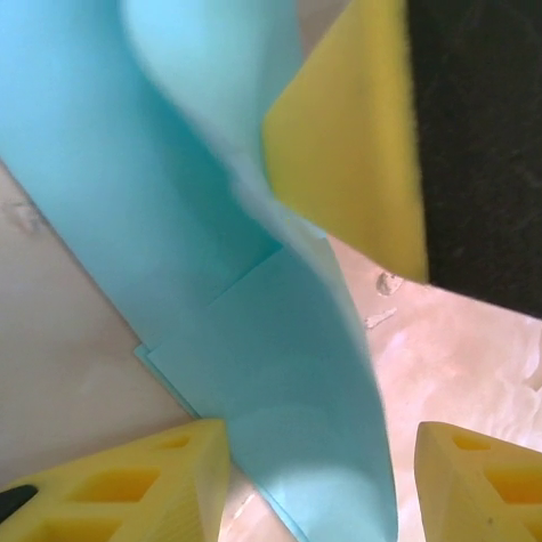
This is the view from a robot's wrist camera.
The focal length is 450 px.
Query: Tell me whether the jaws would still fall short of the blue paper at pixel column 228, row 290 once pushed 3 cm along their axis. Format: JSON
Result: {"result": false}
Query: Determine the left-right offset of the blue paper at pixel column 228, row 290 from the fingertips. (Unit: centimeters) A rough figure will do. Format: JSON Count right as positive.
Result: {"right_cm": -2}
